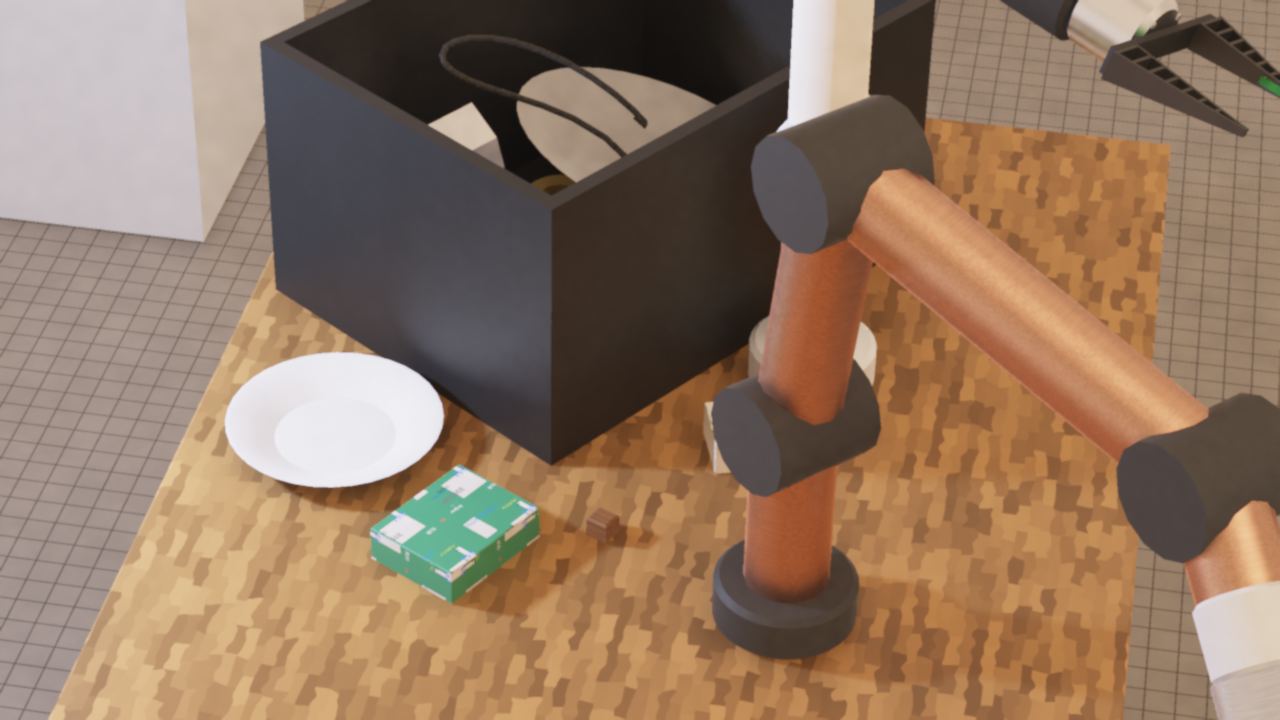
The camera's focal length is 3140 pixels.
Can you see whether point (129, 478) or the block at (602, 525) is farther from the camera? Point (129, 478).
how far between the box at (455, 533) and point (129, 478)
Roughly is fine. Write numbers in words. One hundred twenty-seven centimetres.
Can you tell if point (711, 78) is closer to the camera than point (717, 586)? No.
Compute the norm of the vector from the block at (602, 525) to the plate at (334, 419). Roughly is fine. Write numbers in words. Twenty-three centimetres.
